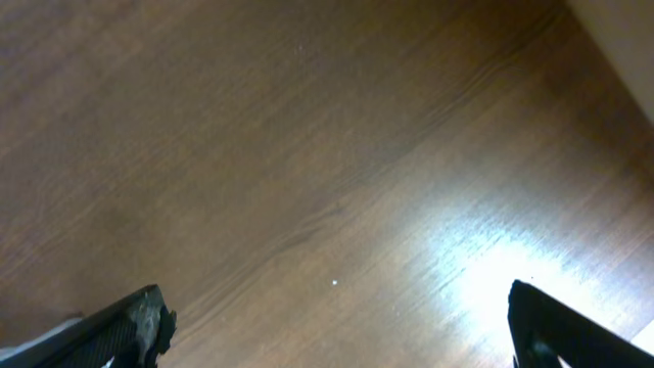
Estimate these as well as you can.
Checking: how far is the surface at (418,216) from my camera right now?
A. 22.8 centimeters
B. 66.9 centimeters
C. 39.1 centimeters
C
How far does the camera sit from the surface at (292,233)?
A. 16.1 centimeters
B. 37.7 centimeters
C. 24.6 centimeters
B
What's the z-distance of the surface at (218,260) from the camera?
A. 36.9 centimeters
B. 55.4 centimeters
A
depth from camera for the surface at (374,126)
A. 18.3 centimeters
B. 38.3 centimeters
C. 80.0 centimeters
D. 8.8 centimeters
B
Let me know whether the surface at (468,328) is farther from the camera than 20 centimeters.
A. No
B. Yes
B
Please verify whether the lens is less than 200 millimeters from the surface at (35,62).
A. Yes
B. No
B
